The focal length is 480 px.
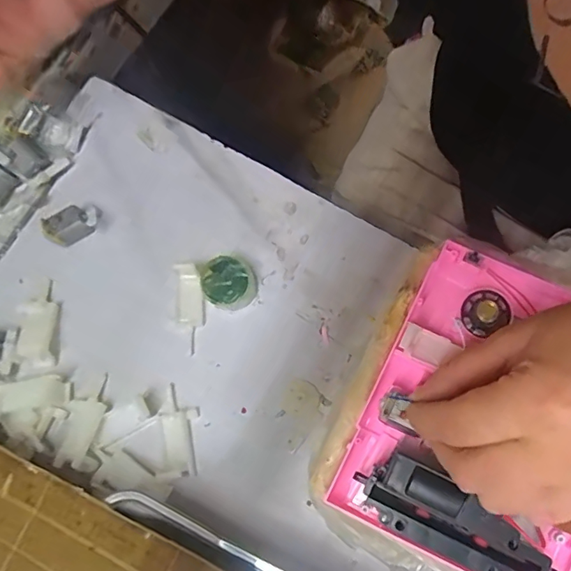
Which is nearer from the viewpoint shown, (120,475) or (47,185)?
(120,475)

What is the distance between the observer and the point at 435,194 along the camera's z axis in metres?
0.38

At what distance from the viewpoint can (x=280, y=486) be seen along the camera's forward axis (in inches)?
11.36

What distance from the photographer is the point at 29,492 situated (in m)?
0.28

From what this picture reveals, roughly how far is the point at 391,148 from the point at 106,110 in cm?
21.6

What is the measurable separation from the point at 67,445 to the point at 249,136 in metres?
0.74

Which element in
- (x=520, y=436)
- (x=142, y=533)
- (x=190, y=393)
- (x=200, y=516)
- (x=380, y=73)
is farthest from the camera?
(x=380, y=73)

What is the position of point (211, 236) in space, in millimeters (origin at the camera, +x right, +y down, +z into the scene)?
(-47, -31, 350)

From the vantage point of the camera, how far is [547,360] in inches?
6.81

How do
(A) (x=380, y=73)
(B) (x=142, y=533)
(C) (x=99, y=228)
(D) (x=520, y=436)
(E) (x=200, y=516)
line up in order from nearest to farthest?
(D) (x=520, y=436) → (B) (x=142, y=533) → (E) (x=200, y=516) → (C) (x=99, y=228) → (A) (x=380, y=73)

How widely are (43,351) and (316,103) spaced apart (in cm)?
77.7

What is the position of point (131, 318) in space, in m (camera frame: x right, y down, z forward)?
(-0.099, 0.024, 0.342)

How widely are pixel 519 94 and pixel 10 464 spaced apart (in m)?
0.45

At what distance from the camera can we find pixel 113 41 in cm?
42.9

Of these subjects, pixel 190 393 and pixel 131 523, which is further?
pixel 190 393

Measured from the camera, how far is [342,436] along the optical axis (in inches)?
10.06

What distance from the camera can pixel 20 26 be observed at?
327mm

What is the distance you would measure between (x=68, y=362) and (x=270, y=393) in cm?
13.5

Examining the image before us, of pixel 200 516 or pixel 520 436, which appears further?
pixel 200 516

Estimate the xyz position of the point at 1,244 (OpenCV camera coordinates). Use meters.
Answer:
(-0.190, -0.024, 0.377)

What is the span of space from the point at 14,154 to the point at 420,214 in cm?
28.6

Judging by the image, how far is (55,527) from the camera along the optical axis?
26.1cm

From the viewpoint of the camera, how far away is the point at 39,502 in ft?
0.89
